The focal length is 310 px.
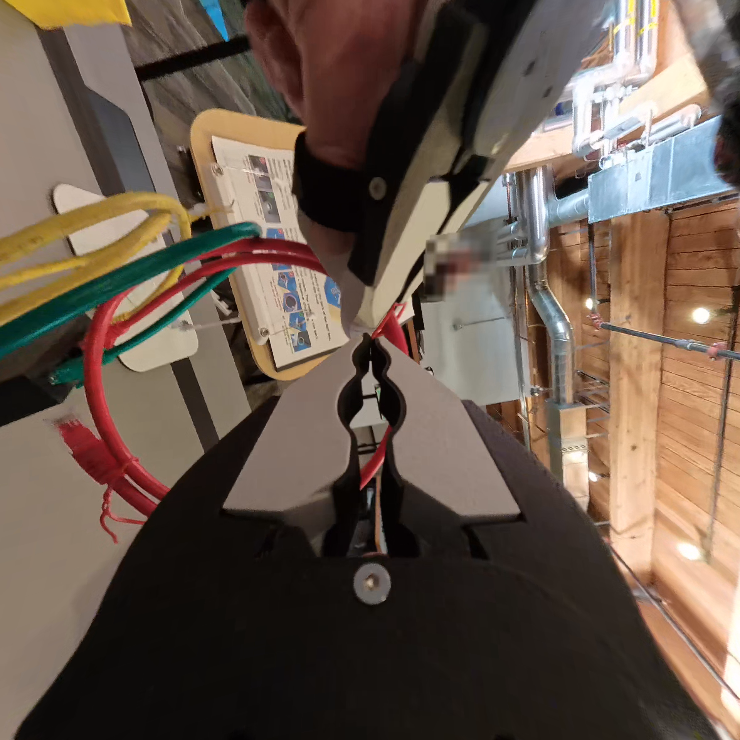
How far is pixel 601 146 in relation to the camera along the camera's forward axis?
204.5cm

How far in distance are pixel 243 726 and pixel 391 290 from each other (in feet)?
0.42

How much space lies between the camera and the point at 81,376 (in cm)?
16.1

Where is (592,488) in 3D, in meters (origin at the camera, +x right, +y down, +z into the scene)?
(3.168, 1.684, 4.427)

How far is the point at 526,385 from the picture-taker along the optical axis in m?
4.80

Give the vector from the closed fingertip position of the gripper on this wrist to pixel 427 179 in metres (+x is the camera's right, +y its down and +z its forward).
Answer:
(0.016, -0.042, -0.060)

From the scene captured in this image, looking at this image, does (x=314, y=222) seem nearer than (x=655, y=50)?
Yes

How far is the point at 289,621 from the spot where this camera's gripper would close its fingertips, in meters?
0.12

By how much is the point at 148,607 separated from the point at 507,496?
6.9cm

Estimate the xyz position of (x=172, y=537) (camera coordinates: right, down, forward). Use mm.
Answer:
(-38, 32, 59)

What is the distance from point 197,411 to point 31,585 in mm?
276

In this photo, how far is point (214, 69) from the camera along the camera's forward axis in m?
2.67

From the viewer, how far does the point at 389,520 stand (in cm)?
88.4

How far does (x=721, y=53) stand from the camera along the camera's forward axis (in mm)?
67

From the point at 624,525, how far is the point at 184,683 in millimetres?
4617

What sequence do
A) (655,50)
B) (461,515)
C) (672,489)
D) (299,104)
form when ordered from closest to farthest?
(461,515) → (299,104) → (655,50) → (672,489)

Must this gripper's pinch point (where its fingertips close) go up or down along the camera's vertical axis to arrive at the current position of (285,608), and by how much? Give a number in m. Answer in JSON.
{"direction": "down", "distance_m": 0.051}

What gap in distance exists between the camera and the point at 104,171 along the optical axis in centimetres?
42.0

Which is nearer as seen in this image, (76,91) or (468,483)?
(468,483)

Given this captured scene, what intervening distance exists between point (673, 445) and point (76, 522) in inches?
161.59

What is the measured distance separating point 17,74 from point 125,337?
28.9cm

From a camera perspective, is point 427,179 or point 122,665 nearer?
point 122,665

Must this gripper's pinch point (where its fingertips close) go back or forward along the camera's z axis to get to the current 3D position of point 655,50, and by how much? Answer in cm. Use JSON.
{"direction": "forward", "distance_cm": 189.9}

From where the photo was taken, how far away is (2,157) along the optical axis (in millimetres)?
304

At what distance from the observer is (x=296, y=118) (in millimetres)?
4849

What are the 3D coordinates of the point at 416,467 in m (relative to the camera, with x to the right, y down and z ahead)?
(0.011, 0.023, 0.074)

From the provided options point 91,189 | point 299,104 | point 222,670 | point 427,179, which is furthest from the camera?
point 91,189
